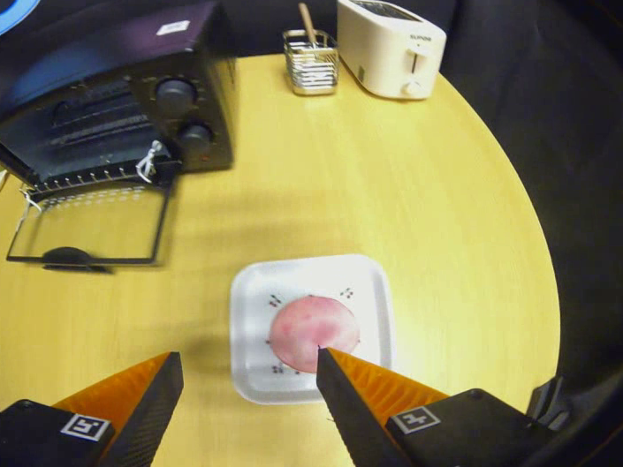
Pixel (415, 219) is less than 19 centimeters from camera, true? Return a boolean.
false
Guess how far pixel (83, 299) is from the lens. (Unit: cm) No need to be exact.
about 26 centimeters
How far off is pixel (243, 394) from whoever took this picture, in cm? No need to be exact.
about 22 centimeters
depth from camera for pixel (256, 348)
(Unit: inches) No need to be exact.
about 10 inches
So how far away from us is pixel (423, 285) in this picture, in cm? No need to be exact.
about 30 centimeters
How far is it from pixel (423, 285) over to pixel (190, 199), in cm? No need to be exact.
about 31 centimeters
